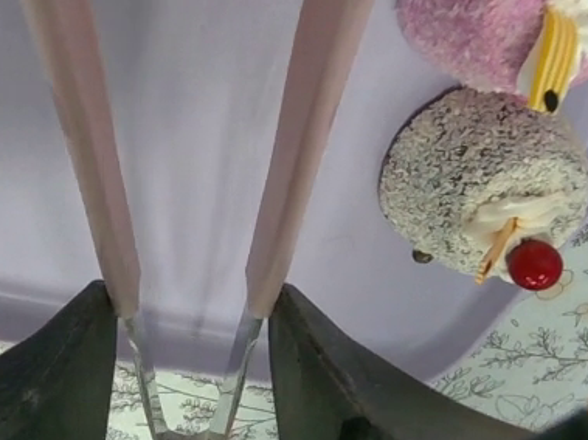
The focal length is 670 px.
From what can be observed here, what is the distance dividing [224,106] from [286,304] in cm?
6.8

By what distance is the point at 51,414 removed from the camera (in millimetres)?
77

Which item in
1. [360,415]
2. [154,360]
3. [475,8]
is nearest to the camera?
[360,415]

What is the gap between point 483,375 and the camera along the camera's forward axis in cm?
28.5

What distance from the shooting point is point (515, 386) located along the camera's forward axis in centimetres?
29.6

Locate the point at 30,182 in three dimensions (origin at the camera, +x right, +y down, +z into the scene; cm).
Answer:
(-7.0, -1.0, 16.9)

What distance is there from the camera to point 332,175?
197 millimetres

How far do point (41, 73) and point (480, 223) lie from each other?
0.379 feet

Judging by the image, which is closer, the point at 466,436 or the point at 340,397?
the point at 466,436

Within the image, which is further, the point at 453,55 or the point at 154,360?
the point at 154,360

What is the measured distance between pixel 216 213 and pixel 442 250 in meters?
0.063

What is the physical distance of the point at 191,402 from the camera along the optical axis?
24.6 cm

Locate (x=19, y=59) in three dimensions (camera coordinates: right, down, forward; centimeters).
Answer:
(-6.4, -3.8, 15.0)

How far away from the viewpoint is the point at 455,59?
0.532 ft

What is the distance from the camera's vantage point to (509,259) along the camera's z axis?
18.9cm

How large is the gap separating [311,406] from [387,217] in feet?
0.422

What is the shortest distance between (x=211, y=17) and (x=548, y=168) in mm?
92

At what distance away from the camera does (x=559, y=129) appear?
0.184 metres

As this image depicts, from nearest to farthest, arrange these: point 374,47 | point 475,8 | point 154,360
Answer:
point 475,8
point 374,47
point 154,360

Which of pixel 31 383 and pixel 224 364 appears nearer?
pixel 31 383

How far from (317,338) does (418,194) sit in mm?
91

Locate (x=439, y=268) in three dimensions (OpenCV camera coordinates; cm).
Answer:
(4.7, 1.6, 23.3)

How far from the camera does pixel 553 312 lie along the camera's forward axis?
0.888 feet
